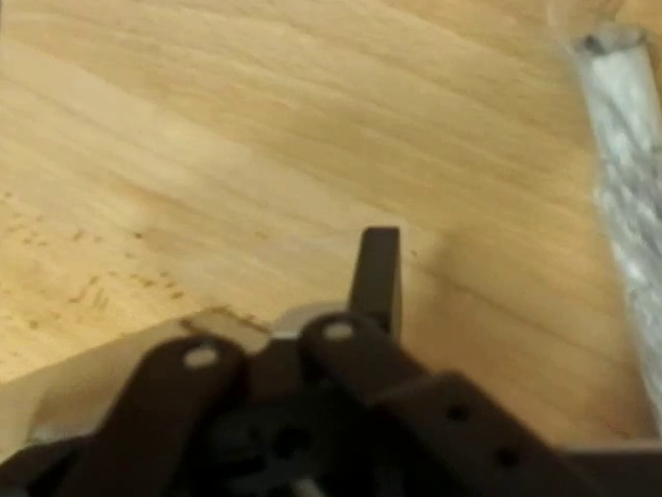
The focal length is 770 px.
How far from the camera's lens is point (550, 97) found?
5.78 inches

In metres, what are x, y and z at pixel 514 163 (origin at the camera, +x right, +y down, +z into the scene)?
(0.038, -0.018, 0.155)

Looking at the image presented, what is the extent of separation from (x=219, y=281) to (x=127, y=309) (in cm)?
3.2

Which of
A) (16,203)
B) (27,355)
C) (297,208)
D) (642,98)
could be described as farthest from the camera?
(27,355)

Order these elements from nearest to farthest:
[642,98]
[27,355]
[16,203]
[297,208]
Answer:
[642,98], [297,208], [16,203], [27,355]

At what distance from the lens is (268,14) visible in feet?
0.55

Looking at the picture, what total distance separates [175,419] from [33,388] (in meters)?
0.09

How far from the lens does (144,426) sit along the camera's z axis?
0.324 ft

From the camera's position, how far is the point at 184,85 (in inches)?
7.26

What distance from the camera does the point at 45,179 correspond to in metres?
0.21

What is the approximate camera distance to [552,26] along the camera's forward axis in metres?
0.14

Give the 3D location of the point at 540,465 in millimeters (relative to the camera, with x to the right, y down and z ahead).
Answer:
(22, 22, 77)

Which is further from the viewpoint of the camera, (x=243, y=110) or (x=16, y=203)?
(x=16, y=203)

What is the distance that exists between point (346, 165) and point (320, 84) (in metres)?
0.02

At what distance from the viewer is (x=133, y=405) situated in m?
0.10

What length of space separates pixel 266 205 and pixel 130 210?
4.0 centimetres

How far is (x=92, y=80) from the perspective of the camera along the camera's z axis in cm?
19.5

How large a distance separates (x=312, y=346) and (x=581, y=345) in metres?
0.08

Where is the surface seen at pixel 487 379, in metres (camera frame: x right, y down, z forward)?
(0.037, 0.031, 0.176)

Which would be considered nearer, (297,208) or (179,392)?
(179,392)

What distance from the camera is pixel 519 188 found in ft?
0.51

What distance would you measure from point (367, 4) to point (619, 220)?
6.7cm

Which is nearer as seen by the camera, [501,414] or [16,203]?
[501,414]
